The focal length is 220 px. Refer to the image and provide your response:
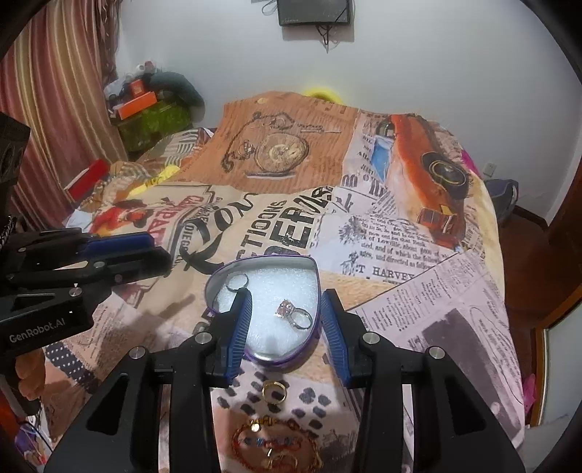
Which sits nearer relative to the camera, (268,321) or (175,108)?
(268,321)

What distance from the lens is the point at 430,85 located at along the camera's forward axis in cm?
82.2

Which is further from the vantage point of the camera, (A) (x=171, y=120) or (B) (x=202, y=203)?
(A) (x=171, y=120)

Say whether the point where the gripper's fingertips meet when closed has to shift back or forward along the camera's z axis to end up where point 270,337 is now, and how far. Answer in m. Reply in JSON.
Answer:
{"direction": "forward", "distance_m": 0.030}

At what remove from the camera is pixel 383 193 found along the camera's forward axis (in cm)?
37.5

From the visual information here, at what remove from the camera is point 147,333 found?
0.562 feet

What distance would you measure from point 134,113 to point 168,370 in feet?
5.361

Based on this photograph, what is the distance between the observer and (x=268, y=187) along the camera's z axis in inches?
18.01

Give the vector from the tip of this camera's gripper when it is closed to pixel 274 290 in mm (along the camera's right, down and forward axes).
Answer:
(-9, 6, 60)

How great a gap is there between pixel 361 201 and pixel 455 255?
0.607ft

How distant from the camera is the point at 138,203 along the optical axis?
36.6 centimetres

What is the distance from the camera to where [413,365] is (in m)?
0.063

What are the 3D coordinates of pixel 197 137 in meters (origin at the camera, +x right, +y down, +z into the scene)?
(-0.404, -0.480, 0.914)

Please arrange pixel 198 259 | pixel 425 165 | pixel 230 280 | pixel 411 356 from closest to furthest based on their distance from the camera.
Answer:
1. pixel 411 356
2. pixel 230 280
3. pixel 198 259
4. pixel 425 165

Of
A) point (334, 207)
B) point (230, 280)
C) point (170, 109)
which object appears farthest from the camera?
point (170, 109)

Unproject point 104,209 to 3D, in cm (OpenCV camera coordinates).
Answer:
(-35.6, -6.2, 33.8)

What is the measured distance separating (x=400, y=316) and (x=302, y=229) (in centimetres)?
14.0

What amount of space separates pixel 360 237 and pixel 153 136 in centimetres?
151.5

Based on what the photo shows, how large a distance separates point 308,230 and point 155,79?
1.595m

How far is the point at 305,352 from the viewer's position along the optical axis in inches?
6.73

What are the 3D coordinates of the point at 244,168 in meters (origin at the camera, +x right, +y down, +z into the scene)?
(-0.090, -0.165, 0.492)

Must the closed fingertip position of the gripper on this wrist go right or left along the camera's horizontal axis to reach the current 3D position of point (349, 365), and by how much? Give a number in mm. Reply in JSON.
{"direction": "right", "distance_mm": 22}

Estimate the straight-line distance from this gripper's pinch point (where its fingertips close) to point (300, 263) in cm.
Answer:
7.4

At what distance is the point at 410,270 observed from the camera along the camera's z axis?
211 millimetres

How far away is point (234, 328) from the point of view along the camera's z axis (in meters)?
0.085

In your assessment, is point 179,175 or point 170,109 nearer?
point 179,175

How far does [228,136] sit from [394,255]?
1.711ft
